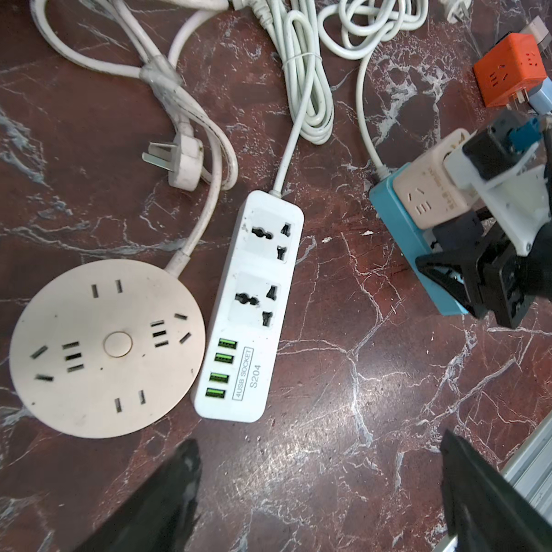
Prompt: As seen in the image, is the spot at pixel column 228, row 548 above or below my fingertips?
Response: In the image, the spot at pixel column 228, row 548 is below the fingertips.

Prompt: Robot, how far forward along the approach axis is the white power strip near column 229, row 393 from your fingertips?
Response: 94 mm from the fingertips.

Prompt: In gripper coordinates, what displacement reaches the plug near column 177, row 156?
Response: The hand-frame displacement from the fingertips to the plug near column 177, row 156 is 101 mm to the left, 60 mm up and 166 mm forward.

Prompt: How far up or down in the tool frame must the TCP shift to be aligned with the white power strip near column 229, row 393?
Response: In the gripper's own frame, the vertical correction needed to align with the white power strip near column 229, row 393 is 77 mm down.

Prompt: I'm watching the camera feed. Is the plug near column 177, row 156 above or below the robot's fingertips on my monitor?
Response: The plug near column 177, row 156 appears above the robot's fingertips in the photo.

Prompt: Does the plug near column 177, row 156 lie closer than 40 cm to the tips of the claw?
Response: Yes

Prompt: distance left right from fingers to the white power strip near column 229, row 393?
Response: Roughly 64 mm to the left for the white power strip near column 229, row 393.

